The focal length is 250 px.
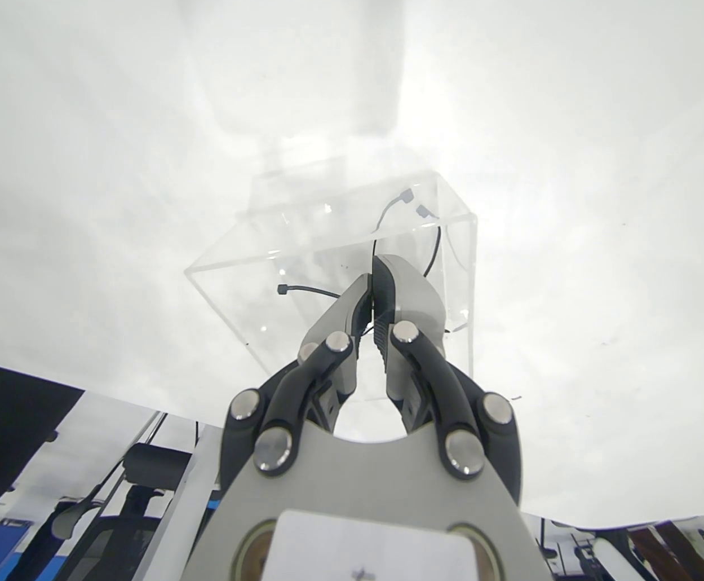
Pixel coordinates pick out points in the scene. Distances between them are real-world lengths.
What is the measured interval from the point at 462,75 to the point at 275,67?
0.209ft

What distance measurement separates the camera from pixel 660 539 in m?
1.534

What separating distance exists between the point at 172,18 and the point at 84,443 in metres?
2.840

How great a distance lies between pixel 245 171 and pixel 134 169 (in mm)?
47

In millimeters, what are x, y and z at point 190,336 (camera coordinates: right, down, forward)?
(-106, 29, 179)

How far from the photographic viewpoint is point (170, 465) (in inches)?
36.56

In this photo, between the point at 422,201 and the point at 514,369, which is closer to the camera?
the point at 422,201

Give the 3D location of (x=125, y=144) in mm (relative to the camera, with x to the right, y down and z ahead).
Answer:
(-89, -59, 103)

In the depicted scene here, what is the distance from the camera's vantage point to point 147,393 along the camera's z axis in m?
0.227

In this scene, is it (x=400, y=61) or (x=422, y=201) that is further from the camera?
(x=422, y=201)

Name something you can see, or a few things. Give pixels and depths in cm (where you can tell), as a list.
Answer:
- zip tie (308, 289)
- box (231, 258): 13.5 cm

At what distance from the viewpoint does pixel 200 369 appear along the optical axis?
203 millimetres

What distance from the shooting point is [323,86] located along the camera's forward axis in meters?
0.083

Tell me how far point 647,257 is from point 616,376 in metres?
0.111

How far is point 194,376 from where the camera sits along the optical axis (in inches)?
8.22

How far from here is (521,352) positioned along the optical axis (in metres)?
0.165

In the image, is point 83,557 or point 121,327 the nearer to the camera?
point 121,327

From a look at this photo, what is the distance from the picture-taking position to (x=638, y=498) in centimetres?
35.2
